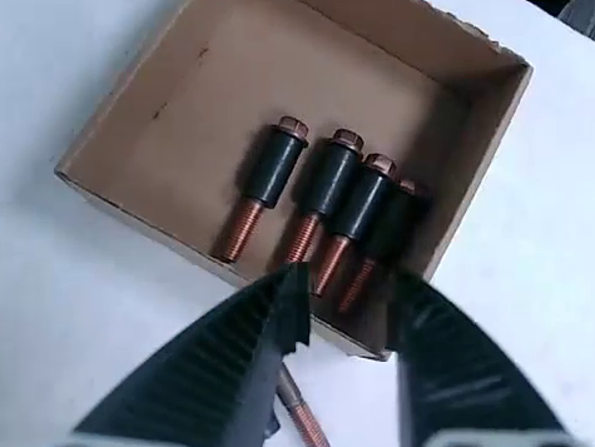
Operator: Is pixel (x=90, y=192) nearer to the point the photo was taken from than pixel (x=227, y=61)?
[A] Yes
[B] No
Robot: A
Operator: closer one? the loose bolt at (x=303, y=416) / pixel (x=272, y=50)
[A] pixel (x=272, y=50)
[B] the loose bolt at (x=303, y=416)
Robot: B
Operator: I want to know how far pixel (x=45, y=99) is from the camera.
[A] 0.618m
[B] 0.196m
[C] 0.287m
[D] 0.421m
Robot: C
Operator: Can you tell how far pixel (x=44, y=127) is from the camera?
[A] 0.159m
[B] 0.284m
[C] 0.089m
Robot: B
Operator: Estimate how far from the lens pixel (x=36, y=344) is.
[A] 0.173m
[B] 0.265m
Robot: B
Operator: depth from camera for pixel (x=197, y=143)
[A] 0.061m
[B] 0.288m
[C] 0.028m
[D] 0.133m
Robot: B
